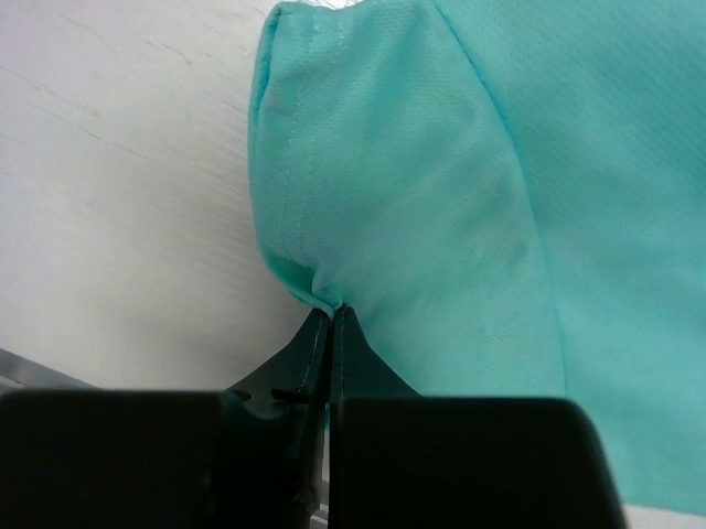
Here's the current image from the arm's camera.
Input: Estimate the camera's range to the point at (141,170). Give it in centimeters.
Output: 13.3
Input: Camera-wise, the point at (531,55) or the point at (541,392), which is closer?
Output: point at (531,55)
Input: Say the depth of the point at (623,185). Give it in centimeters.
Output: 12.7
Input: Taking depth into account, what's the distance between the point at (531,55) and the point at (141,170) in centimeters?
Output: 11.8
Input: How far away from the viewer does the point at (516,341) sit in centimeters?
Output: 14.2
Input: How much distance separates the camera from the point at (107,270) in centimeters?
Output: 14.3
